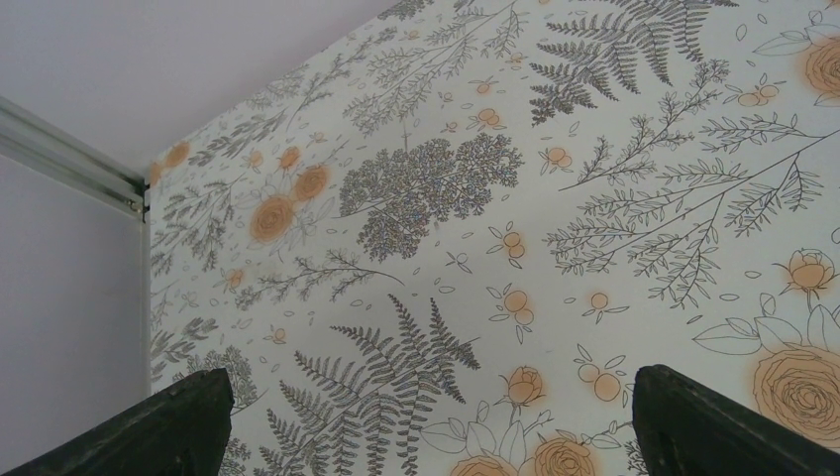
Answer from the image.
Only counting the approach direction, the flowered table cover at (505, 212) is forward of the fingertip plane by 17 cm.
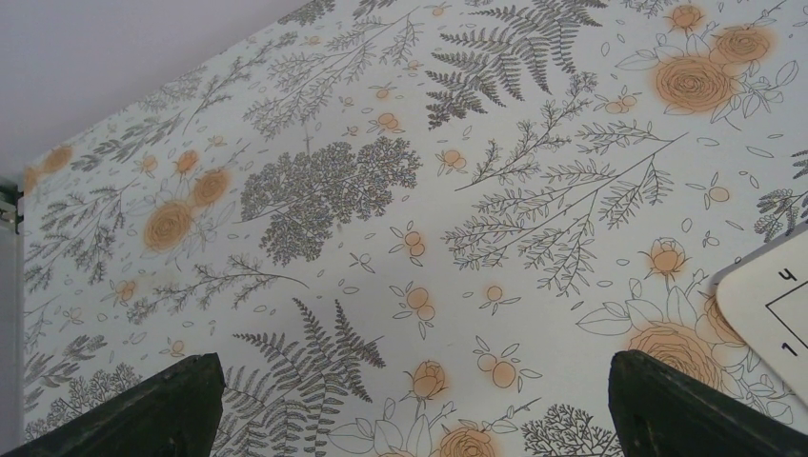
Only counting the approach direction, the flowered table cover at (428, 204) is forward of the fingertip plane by 17 cm.
